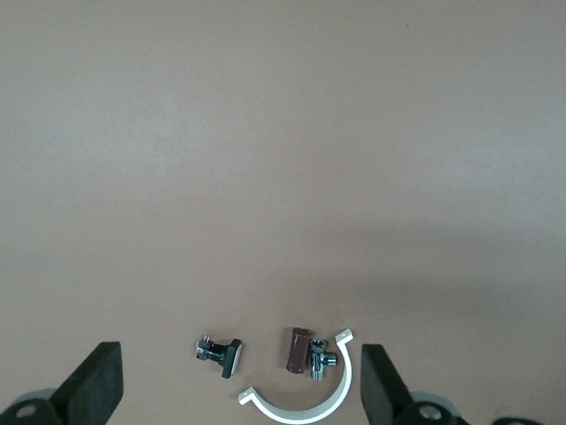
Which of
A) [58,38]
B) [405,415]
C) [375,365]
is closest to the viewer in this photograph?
[405,415]

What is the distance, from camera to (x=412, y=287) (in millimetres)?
623

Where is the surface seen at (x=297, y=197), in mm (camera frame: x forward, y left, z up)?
(607, -21, 22)

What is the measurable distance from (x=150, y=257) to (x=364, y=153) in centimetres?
35.6

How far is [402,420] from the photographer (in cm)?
10.5

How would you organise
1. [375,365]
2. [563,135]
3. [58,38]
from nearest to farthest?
1. [375,365]
2. [58,38]
3. [563,135]

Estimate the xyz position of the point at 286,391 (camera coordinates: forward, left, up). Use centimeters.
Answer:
(62.9, -0.5, -27.9)

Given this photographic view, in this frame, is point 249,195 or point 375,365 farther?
point 249,195

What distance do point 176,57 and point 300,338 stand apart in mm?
451

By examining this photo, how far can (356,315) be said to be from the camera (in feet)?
2.05

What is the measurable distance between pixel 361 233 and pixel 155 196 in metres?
0.31

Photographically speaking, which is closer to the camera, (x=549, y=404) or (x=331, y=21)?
(x=331, y=21)

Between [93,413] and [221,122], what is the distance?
50.9 centimetres

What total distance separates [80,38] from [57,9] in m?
0.05

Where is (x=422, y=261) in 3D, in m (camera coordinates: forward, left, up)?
(0.621, -0.210, -0.074)

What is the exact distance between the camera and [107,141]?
59.0 centimetres

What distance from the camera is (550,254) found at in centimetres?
62.8

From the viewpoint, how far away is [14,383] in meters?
0.61

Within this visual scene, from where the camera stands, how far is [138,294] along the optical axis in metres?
0.61

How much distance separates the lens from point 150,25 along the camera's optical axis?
1.901 feet

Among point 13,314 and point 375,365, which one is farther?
point 13,314

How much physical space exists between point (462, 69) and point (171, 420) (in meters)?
0.69

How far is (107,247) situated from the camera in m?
0.60
